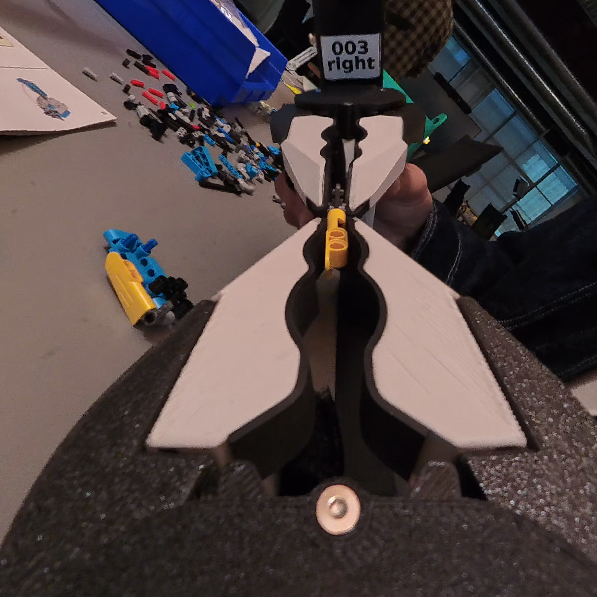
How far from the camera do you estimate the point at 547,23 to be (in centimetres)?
364.2

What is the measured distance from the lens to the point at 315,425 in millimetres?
255

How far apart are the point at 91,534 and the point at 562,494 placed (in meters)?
0.067

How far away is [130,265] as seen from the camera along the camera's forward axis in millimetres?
216

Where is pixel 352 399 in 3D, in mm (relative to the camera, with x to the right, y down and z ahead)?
(41, 69, 277)

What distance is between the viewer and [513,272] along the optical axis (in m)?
0.345

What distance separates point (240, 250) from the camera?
0.333 m

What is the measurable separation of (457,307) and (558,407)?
30 millimetres

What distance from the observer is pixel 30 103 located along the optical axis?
0.869 feet

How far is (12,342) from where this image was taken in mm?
169

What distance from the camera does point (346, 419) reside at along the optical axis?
10.42 inches

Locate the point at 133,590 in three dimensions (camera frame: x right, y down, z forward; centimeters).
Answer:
(-1.8, 3.3, 5.1)

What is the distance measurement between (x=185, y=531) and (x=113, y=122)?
1.150 ft

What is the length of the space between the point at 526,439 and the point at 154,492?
5.9 centimetres

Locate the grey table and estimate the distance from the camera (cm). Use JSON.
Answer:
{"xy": [31, 371], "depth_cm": 16.8}
